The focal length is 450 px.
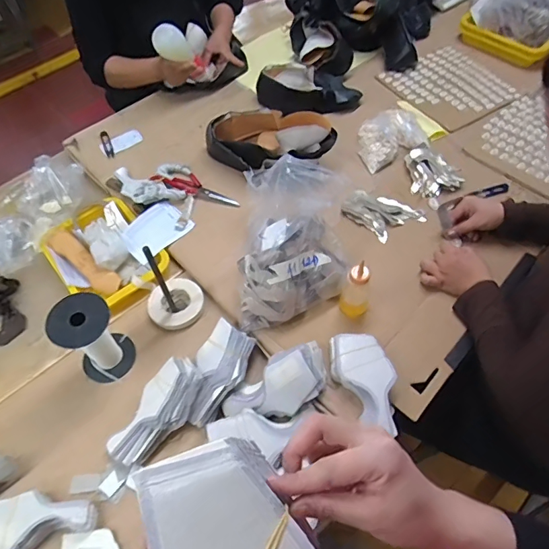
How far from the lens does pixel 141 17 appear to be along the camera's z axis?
121.2cm

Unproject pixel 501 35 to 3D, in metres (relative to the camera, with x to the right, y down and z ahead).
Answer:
(0.666, -0.701, 1.323)

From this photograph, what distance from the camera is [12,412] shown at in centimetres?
79.0

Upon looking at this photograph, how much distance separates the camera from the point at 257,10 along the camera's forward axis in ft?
7.025

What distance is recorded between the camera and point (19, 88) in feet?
7.876

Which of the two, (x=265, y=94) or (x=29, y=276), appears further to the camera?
(x=265, y=94)

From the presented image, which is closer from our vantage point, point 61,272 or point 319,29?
point 61,272

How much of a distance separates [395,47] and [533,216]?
27.05 inches

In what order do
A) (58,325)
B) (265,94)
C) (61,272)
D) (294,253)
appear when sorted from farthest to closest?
(265,94) > (61,272) > (294,253) > (58,325)

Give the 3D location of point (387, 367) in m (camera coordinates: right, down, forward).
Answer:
(0.188, 0.153, 0.747)

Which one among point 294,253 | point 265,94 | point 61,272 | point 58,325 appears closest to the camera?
point 58,325

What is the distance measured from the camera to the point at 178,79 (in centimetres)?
110.2

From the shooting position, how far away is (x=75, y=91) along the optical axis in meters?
2.254

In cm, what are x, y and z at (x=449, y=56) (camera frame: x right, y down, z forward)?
(51.4, -63.8, 132.3)

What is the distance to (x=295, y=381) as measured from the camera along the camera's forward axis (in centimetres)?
74.5

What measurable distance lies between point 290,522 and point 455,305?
66.1cm

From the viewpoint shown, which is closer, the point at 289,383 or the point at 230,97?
the point at 289,383

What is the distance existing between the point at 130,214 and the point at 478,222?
2.417ft

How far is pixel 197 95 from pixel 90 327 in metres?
0.740

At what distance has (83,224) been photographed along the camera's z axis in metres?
0.985

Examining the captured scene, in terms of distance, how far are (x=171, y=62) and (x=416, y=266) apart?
2.430ft

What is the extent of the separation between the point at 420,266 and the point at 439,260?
39mm

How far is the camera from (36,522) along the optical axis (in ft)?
2.202
